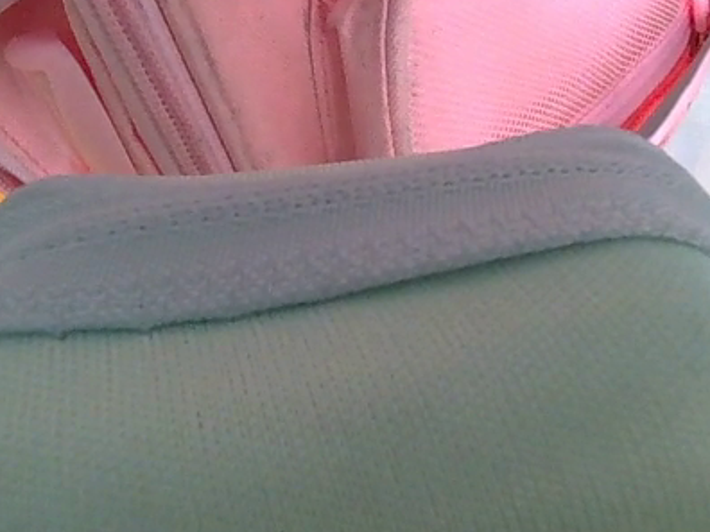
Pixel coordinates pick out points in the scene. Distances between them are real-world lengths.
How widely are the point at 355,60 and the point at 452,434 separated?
112 mm

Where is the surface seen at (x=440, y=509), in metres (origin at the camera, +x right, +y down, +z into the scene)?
(0.006, 0.018, 0.050)

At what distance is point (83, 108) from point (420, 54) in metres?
0.070

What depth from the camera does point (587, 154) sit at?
0.069 metres

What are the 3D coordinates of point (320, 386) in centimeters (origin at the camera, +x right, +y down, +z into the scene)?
(-0.3, 0.9, 5.4)

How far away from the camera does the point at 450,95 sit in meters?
0.169

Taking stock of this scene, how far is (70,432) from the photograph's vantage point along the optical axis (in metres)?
0.052

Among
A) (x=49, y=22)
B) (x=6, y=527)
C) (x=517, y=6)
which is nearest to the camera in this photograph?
(x=6, y=527)

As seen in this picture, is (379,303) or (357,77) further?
(357,77)

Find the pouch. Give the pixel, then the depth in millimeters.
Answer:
(325, 470), 51 millimeters

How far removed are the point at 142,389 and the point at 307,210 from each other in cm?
2.2

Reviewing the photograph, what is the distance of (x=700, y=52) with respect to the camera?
0.274m

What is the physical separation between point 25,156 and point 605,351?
14.9 cm

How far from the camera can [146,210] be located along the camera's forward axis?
0.066 m

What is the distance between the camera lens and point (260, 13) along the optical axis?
0.450 feet

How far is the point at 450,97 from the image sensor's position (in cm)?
16.9

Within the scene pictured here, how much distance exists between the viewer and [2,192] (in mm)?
179
